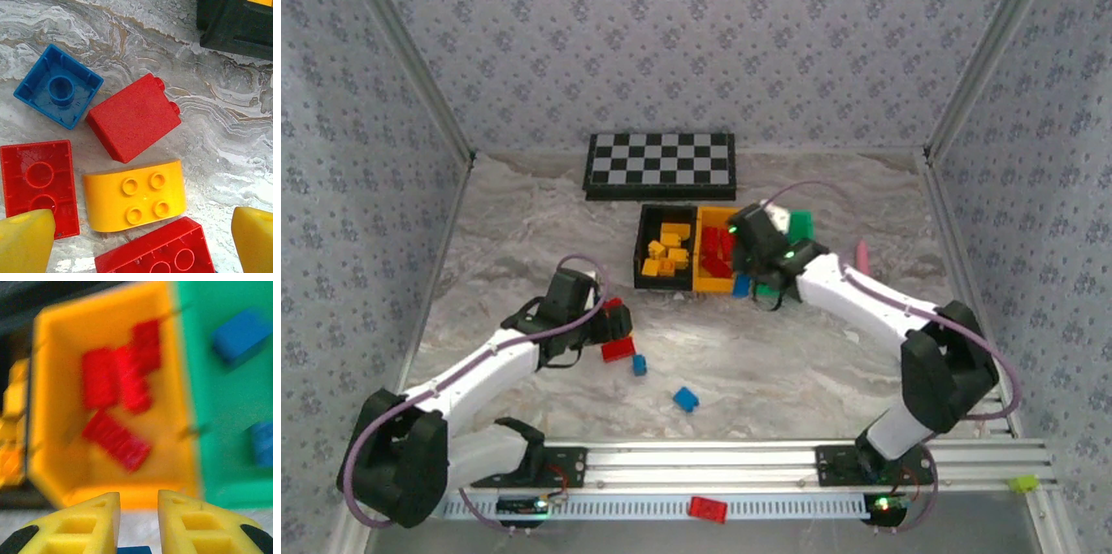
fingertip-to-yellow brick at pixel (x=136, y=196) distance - 3.1 cm
